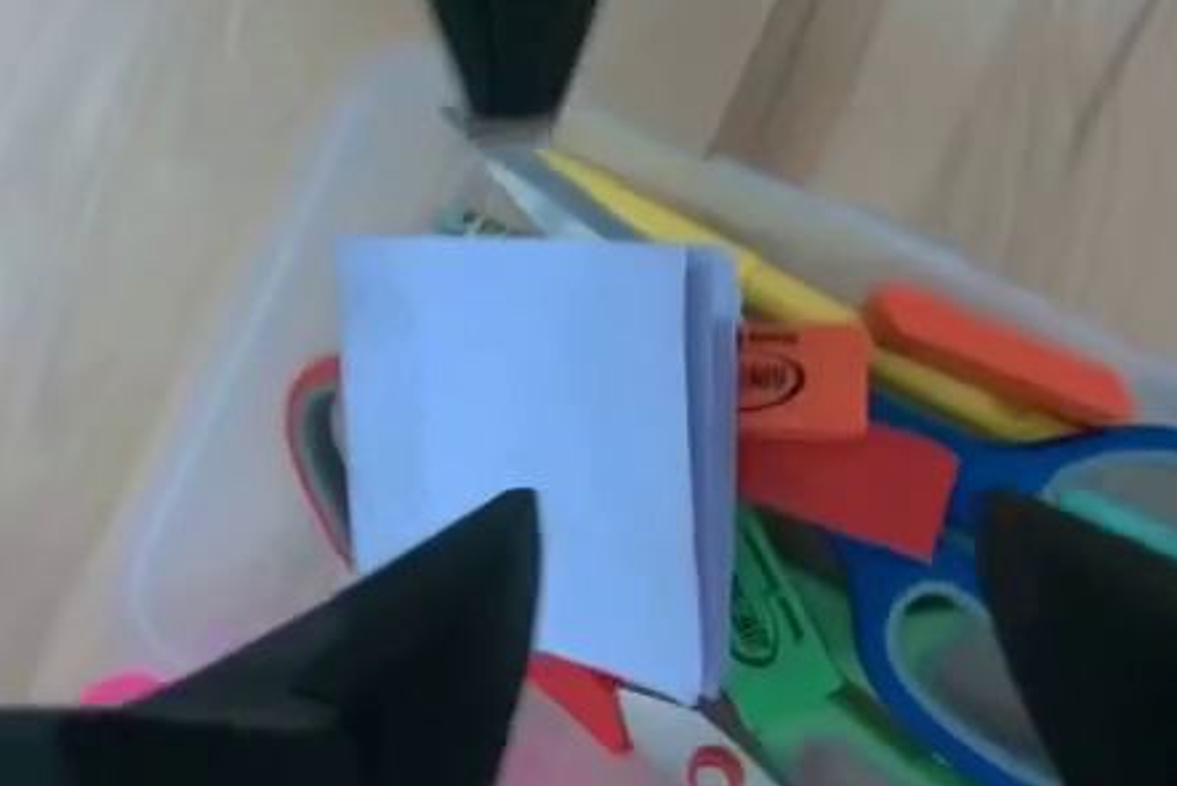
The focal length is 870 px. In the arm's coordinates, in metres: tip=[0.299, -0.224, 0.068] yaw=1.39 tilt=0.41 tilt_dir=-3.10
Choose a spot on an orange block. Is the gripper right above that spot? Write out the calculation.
Orange block: at (797, 387)
Going straight down, the gripper lands at: (765, 501)
Offset right in the picture: about 0.006 m
Offset up in the picture: about 0.020 m
Picture right, in the arm's axes = (cos(yaw), sin(yaw)) = (cos(1.39), sin(1.39)) = (0.180, 0.984)
Picture up, in the arm's axes = (-sin(yaw), cos(yaw)) = (-0.984, 0.180)
Move = offset right * picture right + offset up * picture up = 0.006 * (0.180, 0.984) + 0.020 * (-0.984, 0.180) = (-0.019, 0.010) m
New position = tip + move = (0.299, -0.224) + (-0.019, 0.010) = (0.280, -0.214) m
Distance to move = sqrt((-0.019)^2 + 0.010^2) = 0.021 m
Lined up (within 0.02 m)? 0.021 >= 0.02, so no
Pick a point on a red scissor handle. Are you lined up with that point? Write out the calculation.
Red scissor handle: at (315, 427)
Going straight down, the gripper lands at: (765, 501)
Offset right in the picture: about -0.097 m
Offset up in the picture: about 0.014 m
Picture right, in the arm's axes = (cos(yaw), sin(yaw)) = (cos(1.39), sin(1.39)) = (0.180, 0.984)
Picture up, in the arm's axes = (-sin(yaw), cos(yaw)) = (-0.984, 0.180)
Move = offset right * picture right + offset up * picture up = -0.097 * (0.180, 0.984) + 0.014 * (-0.984, 0.180) = (-0.031, -0.093) m
New position = tip + move = (0.299, -0.224) + (-0.031, -0.093) = (0.268, -0.317) m
Distance to move = sqrt((-0.031)^2 + (-0.093)^2) = 0.098 m
Lined up (within 0.02 m)? 0.098 >= 0.02, so no
